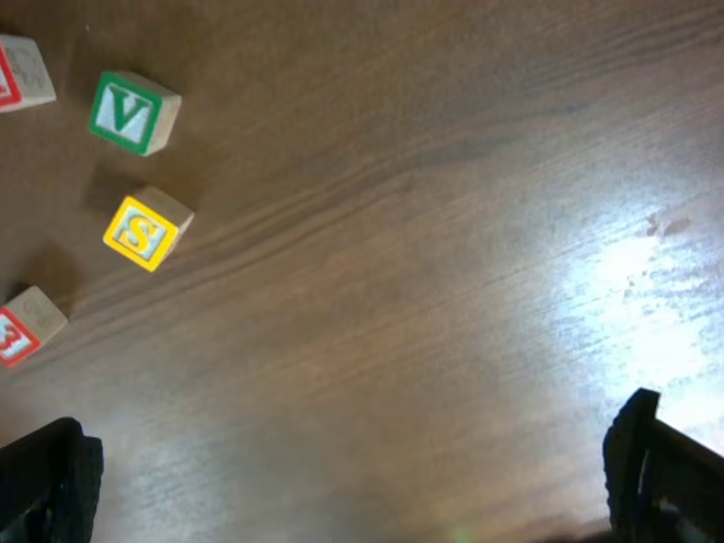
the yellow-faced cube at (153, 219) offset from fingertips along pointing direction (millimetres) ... 165
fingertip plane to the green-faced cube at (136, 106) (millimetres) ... 167
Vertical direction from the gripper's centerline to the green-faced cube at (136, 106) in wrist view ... up
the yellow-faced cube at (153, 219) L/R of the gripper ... left
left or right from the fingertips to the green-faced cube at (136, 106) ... left
